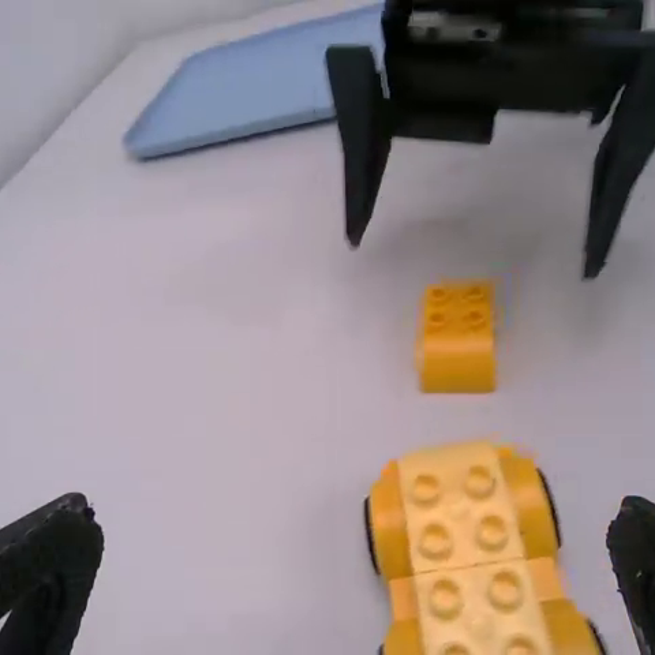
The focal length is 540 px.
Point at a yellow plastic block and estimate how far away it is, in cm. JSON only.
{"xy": [456, 333], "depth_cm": 23.0}
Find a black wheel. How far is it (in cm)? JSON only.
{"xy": [557, 528], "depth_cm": 17.5}
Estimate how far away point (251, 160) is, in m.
0.45
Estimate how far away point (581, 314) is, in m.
0.25
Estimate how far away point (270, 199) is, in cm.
39.4
